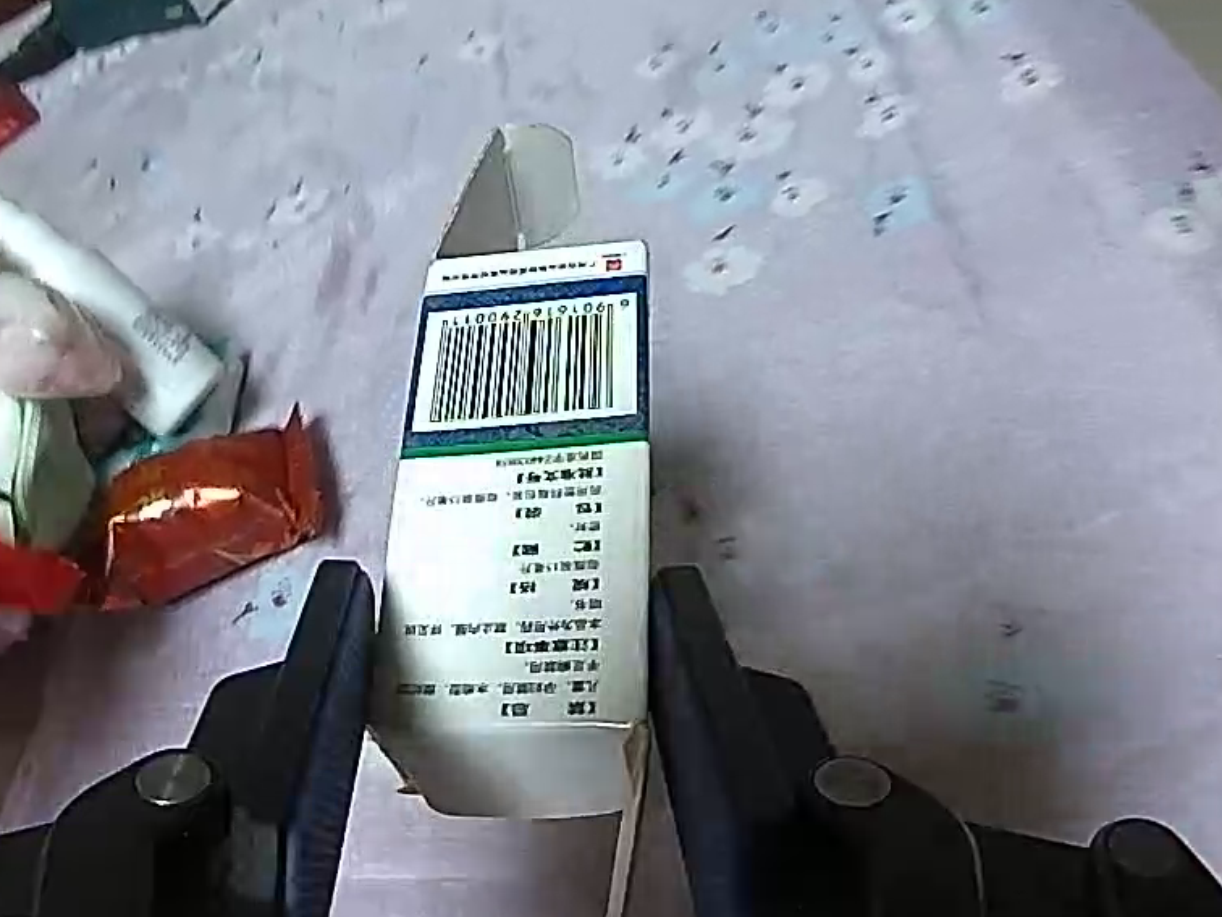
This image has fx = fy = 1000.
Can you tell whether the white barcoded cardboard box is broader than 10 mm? yes
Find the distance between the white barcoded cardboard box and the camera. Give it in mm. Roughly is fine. 120 mm or so.
